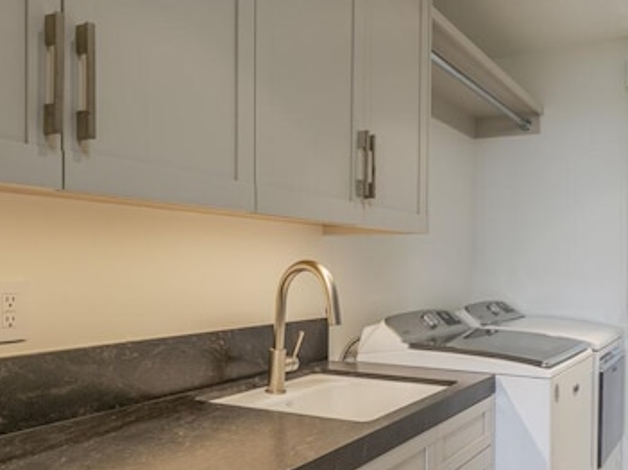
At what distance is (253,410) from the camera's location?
148cm

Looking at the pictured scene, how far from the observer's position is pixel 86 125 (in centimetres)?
106

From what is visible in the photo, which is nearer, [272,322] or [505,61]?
[272,322]

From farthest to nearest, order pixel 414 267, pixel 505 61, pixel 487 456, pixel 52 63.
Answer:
pixel 505 61 > pixel 414 267 > pixel 487 456 > pixel 52 63

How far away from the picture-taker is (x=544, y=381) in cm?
190

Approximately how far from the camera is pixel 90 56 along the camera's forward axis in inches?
41.6

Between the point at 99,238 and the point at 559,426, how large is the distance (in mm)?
1511

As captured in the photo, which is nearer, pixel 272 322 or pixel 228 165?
pixel 228 165

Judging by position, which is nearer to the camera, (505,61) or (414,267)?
(414,267)

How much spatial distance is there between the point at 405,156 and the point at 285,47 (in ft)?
2.21

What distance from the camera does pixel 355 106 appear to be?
179cm

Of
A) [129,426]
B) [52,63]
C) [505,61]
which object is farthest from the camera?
[505,61]

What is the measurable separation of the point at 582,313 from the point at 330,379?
190 centimetres

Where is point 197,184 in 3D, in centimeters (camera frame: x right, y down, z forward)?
(-22, -10, 127)

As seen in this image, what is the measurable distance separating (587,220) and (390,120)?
1.78 m

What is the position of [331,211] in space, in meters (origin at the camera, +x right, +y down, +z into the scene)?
(0.05, -0.06, 1.68)

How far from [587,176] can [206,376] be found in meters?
2.43

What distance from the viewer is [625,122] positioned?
10.5 feet

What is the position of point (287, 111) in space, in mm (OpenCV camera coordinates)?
(-59, -288, 1529)

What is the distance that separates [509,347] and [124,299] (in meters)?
1.29

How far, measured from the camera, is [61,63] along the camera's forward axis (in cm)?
103

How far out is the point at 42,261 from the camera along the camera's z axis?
4.52 feet

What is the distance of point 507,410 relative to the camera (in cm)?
197
